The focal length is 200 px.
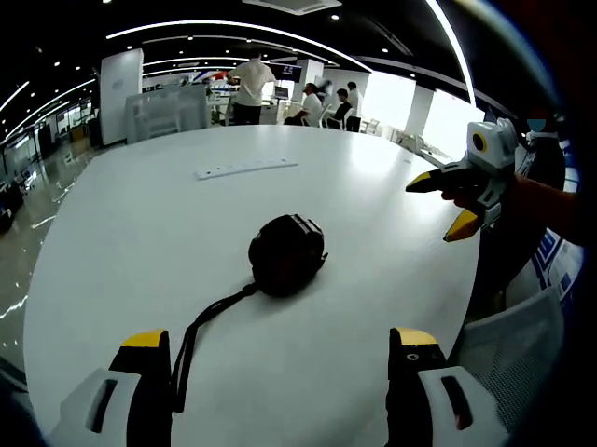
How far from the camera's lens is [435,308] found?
0.772 feet

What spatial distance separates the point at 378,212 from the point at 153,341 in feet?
1.494

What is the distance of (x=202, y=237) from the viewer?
28.1cm

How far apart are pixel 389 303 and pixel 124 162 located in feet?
2.642

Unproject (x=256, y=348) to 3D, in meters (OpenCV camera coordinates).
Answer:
(-0.031, 0.116, 0.178)

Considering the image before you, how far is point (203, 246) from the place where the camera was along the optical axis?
10.59 inches

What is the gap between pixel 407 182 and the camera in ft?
2.116

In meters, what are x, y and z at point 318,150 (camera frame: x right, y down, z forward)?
(0.125, -0.332, 0.710)

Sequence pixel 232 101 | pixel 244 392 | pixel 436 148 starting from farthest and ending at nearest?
1. pixel 436 148
2. pixel 232 101
3. pixel 244 392

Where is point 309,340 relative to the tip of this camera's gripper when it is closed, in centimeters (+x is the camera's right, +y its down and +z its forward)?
(2.1, 5.5, 7.7)

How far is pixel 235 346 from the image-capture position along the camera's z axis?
175mm

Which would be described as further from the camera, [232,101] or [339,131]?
[232,101]

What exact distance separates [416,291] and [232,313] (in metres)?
0.275

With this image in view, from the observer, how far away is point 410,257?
1.044ft

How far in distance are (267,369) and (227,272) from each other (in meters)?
0.130

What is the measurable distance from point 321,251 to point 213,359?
0.170 m

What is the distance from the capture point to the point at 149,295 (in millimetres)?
194

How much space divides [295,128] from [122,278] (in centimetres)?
106.1

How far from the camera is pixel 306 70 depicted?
315.8cm

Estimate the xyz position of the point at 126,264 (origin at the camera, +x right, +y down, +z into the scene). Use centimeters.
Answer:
(-23.1, 4.2, 21.6)

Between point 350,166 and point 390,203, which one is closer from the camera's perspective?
point 390,203

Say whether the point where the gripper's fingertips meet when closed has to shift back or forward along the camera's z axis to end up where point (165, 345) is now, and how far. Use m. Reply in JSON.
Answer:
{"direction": "back", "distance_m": 0.045}

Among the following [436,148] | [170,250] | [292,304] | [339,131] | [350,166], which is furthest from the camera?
[436,148]

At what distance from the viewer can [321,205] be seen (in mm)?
396

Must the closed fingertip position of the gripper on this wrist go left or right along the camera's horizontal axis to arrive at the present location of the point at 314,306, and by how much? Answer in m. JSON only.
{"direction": "right", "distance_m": 0.031}

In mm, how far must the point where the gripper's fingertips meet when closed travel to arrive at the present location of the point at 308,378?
97

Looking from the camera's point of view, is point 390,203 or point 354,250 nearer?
point 354,250
